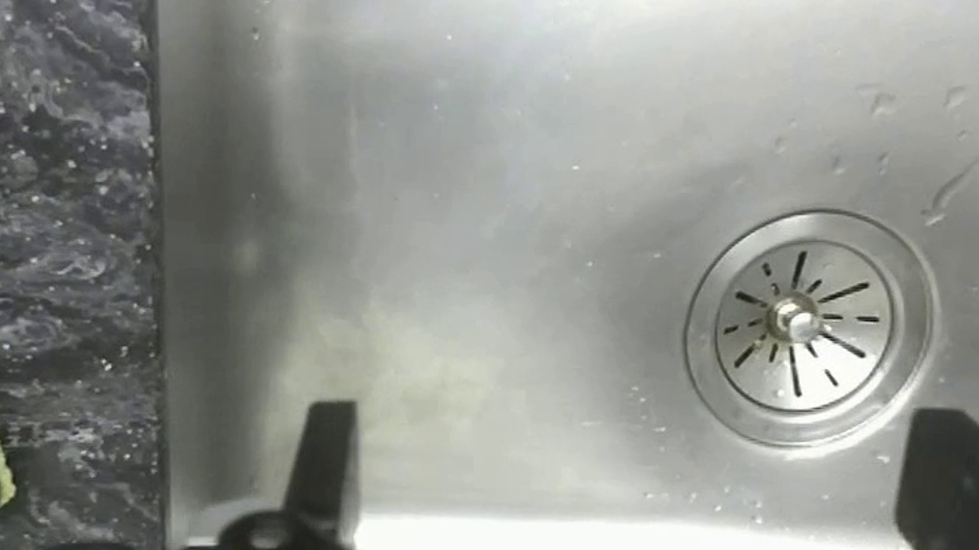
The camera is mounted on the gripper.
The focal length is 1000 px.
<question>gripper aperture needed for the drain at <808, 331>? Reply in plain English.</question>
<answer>Looks like 11.1 cm.</answer>
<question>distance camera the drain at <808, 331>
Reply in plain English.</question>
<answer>Depth: 46.0 cm.</answer>
